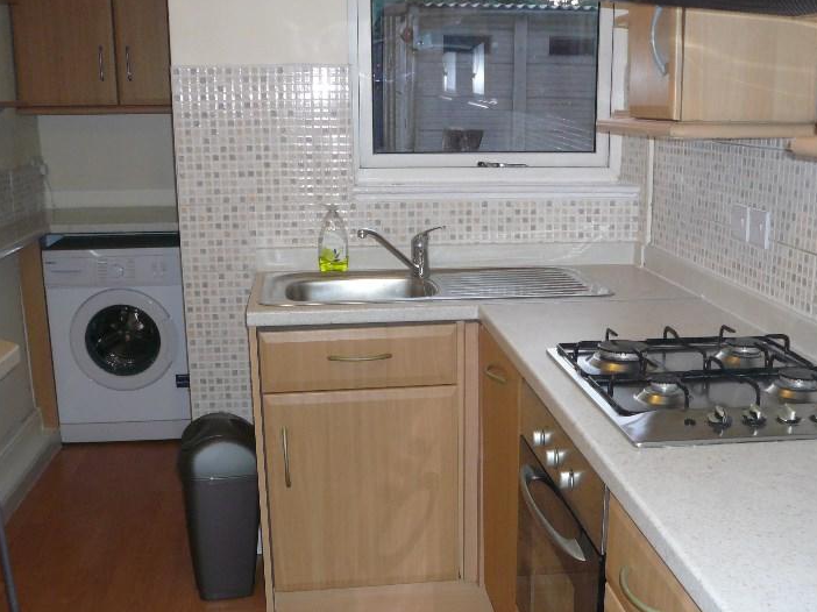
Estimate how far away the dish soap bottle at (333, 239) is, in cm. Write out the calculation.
Edges: (331, 205), (333, 272)
Physical span ~ 19.7 cm
Span in the image = sqrt((333 - 331)**2 + (272 - 205)**2) = 67 px
Focal length ~ 960 px
Distance = focal length * physical span / span in the image = 960 * 19.7 / 67 = 282.3 cm
